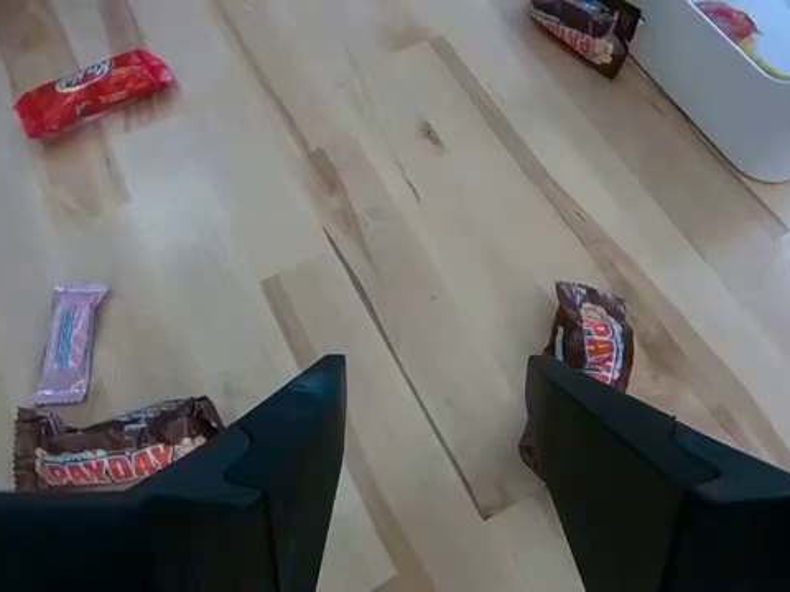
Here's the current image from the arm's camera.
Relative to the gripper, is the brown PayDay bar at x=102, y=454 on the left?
yep
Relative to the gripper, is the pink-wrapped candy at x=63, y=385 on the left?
yep
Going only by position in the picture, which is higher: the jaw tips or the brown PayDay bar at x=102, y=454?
the jaw tips
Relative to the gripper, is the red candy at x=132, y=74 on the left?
yep
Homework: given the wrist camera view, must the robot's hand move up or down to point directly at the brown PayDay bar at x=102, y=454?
down
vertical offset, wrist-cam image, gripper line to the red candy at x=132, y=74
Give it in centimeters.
up 7.0 cm
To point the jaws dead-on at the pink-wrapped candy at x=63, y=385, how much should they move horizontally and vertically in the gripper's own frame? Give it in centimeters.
left 17.2 cm, down 7.2 cm
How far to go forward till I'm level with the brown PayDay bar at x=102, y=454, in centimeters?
8.8 cm
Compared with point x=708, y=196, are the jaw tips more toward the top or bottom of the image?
bottom
